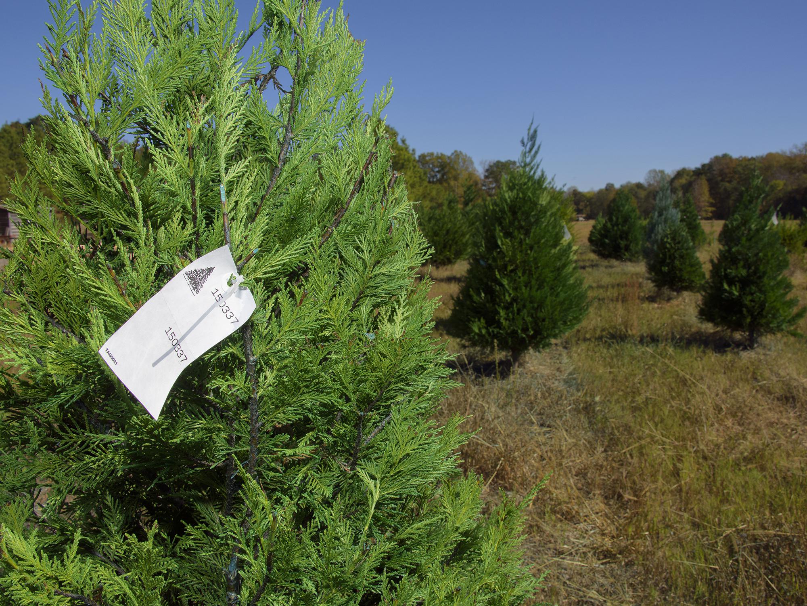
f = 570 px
Is it pixel column 565, row 285 or pixel column 162, row 512 that's closer to the camera? Return JSON.
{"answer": "pixel column 162, row 512"}
Let me know the depth of the small conifer sapling at column 521, row 266. Report lengths in m. A rough figure will do. Return JSON.
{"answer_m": 4.4}
Can you tell how far pixel column 74, row 182 is from the camera? Report lengths in m. A rough figure will do. Return JSON.
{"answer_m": 1.1}
